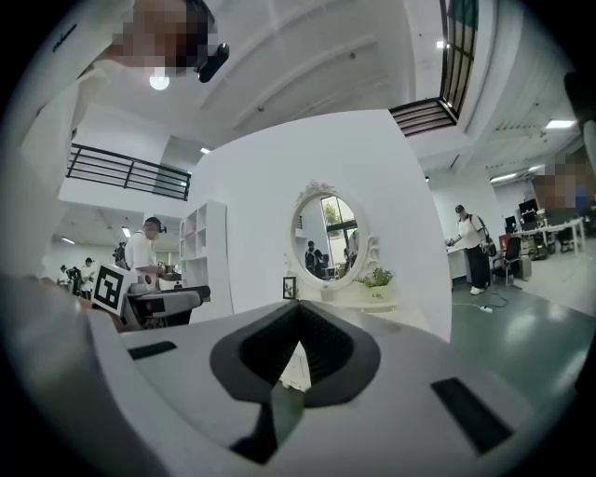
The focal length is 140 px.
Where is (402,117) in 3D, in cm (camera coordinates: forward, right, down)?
(207.2, 216.3, -246.6)

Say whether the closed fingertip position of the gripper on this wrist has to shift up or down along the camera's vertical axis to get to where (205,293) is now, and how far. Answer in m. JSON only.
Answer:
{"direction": "down", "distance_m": 0.047}

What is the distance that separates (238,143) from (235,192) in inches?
34.14

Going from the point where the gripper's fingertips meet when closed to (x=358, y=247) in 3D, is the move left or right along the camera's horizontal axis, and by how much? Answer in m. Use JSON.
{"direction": "right", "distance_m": 0.332}

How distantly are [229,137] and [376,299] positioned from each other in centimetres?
651.1

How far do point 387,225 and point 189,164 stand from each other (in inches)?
223.63

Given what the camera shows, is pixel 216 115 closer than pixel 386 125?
No

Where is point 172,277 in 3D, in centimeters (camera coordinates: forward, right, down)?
(184.7, -219.4, 74.6)

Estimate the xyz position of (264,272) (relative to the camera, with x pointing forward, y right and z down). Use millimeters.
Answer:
(1179, -315, 340)

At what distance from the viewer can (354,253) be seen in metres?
0.813

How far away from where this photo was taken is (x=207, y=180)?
7.294 feet

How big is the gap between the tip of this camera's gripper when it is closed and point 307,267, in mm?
885

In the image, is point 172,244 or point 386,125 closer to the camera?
point 386,125

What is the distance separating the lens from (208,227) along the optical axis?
1.408 meters

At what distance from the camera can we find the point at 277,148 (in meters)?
1.286

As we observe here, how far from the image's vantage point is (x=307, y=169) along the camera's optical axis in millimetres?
1050

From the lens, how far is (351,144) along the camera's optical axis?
2.891ft

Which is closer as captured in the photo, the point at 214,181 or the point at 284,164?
the point at 284,164

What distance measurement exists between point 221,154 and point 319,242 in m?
2.388

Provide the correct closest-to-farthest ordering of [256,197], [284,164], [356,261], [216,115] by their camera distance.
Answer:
[356,261], [284,164], [256,197], [216,115]

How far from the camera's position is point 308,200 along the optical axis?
39.52 inches

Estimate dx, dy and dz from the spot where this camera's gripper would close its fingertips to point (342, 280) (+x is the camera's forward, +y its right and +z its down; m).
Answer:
(0.674, 0.247, 0.224)

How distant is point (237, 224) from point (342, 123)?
1.413m

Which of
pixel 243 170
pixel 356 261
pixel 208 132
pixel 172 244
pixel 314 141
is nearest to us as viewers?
pixel 356 261

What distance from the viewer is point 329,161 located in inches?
37.77

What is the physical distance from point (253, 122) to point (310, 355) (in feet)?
20.383

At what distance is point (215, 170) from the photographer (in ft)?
6.816
